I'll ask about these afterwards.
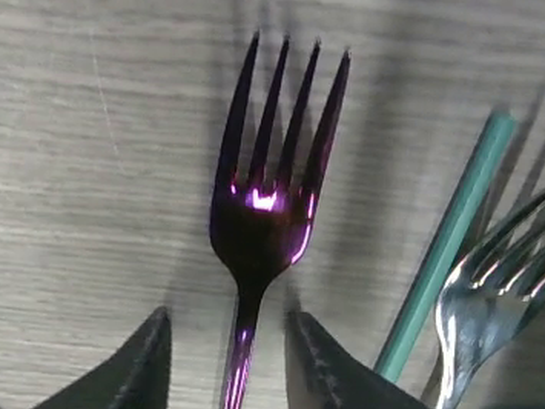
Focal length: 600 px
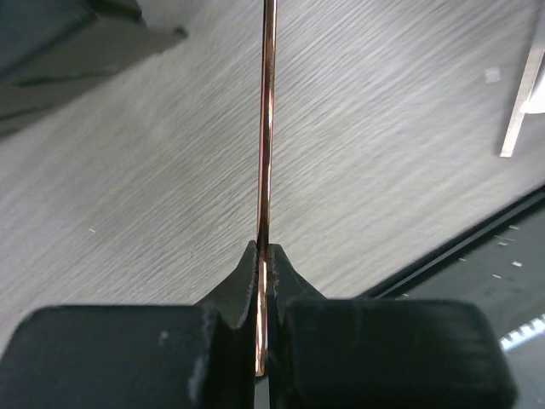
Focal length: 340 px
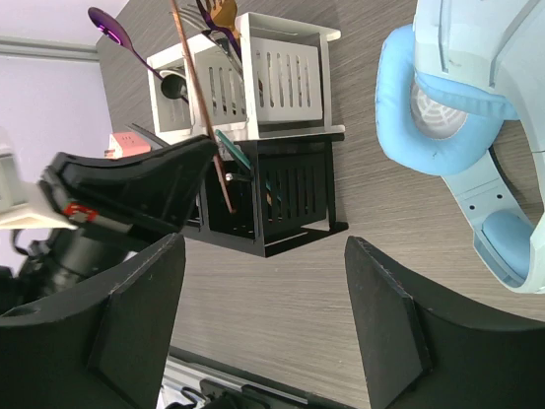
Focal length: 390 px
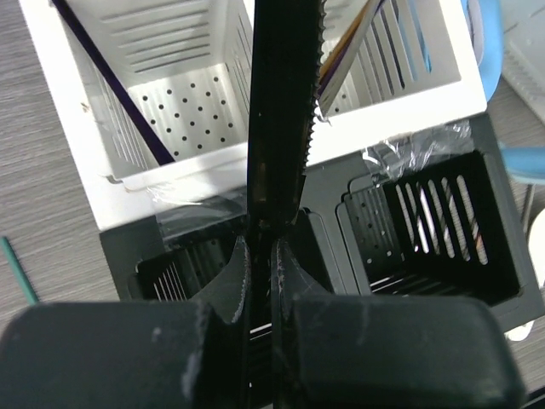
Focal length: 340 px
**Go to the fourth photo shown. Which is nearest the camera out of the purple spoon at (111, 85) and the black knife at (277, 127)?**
black knife

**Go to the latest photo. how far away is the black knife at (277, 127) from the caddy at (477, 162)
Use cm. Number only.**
11.8

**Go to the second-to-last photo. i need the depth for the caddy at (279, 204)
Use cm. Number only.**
36.9

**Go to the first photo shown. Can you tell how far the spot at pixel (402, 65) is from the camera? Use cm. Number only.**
12.6

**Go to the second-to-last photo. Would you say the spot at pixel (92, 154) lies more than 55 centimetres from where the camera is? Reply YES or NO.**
YES.

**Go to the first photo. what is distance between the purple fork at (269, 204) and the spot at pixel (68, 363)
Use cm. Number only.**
7.0

